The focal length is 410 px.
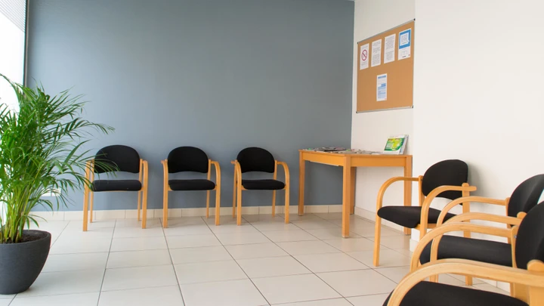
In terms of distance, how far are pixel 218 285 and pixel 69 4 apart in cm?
346

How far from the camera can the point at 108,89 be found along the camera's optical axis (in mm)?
4441

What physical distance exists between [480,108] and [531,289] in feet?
6.40

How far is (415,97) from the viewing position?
3434 mm

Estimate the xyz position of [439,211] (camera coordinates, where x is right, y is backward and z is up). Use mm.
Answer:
(1120, -2773, -394)

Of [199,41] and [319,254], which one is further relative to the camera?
[199,41]

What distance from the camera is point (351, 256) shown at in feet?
10.5

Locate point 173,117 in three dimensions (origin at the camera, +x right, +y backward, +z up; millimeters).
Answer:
(-1104, -4641, 398)

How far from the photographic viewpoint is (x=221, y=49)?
188 inches

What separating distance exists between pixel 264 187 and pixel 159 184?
1217 millimetres

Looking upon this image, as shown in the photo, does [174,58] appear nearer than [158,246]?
No

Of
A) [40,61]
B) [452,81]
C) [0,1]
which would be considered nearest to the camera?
[452,81]

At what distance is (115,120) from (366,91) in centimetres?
285

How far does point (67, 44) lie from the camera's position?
4.30 metres

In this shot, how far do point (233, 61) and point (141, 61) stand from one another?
1.03 meters

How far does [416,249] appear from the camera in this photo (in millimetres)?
1723

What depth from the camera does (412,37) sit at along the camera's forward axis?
408cm

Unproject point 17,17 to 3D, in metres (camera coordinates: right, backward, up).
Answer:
(-2.41, -3.92, 1.29)

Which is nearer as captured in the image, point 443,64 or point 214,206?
point 443,64

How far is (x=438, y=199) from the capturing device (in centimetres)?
321

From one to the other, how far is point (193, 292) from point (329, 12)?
12.9 feet

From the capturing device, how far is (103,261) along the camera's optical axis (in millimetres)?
2932

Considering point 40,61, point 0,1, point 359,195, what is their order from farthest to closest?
point 359,195 → point 40,61 → point 0,1
